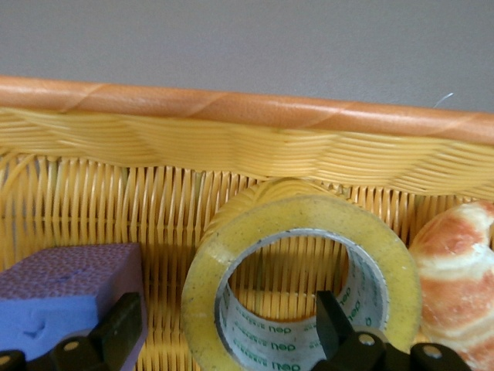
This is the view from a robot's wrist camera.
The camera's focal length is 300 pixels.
<question>Which is the closer one to the gripper tips, the tape or the brown basket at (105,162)?</question>
<answer>The tape.</answer>
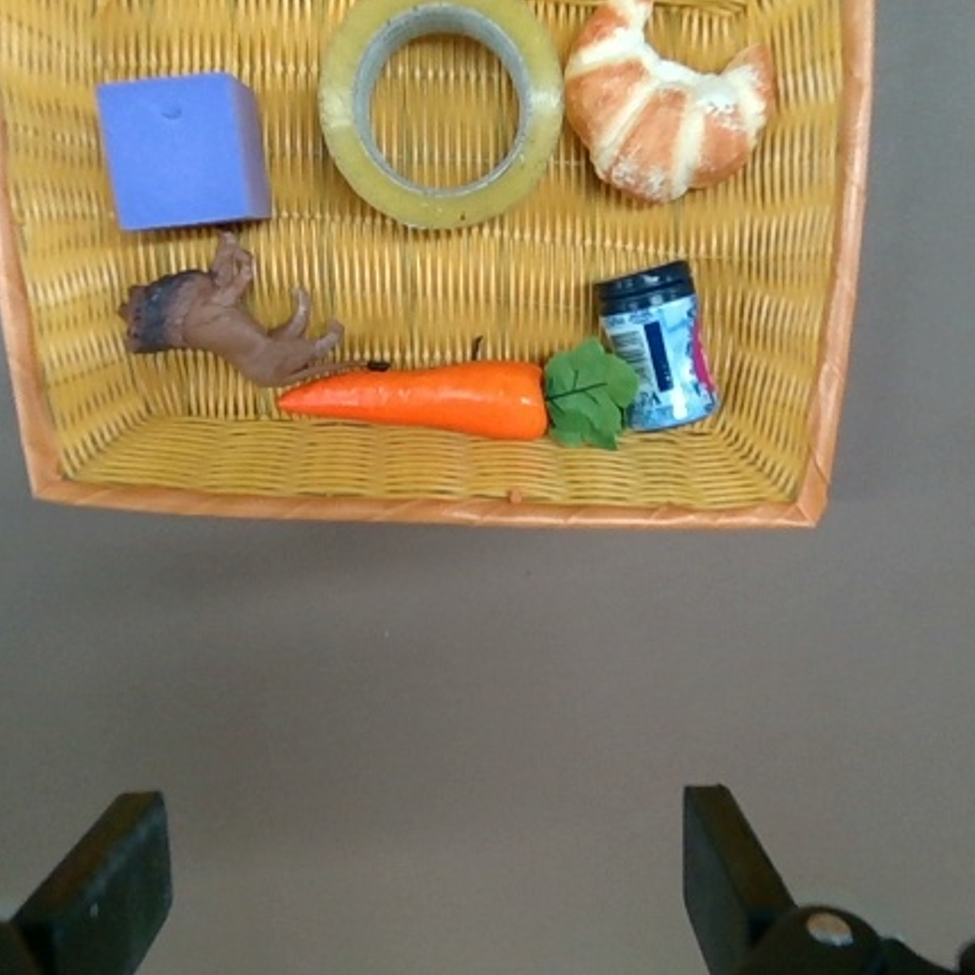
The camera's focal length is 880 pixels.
<question>Which is the closer one to the gripper tips, the small jar or the tape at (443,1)?</question>
<answer>The small jar.</answer>
